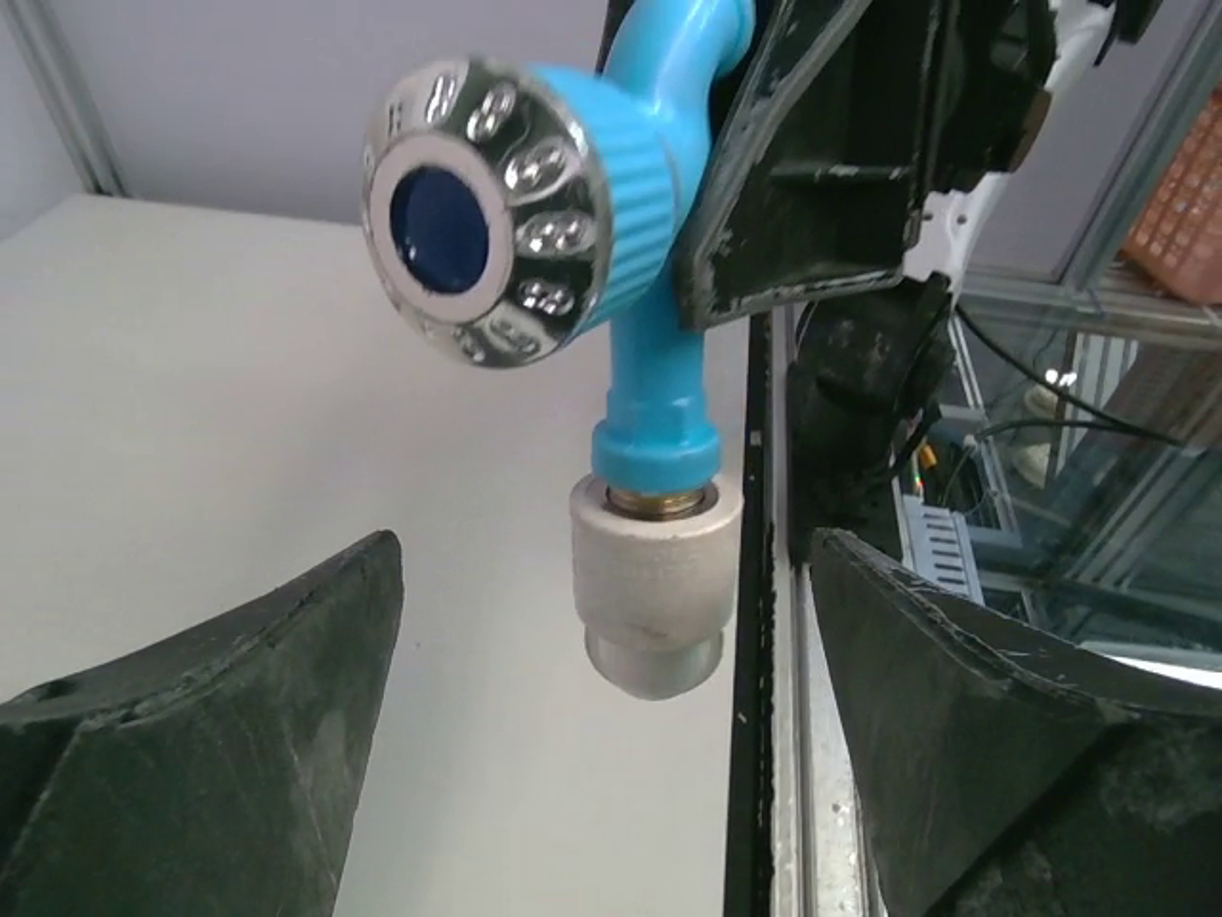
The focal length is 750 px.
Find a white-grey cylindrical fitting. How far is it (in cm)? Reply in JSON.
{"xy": [655, 583], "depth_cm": 14.4}
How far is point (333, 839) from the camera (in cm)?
11.2
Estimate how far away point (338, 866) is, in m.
0.12
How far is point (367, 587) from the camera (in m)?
0.13
